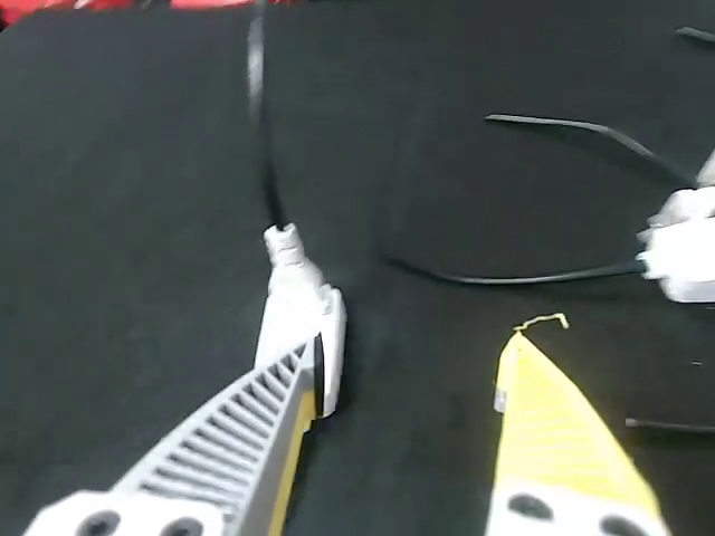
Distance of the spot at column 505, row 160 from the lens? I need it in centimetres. 26.4 centimetres
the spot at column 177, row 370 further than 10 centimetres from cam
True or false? True
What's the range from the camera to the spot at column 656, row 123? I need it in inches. 10.5 inches
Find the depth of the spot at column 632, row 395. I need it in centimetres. 18.4 centimetres
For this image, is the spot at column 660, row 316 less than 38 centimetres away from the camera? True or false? True
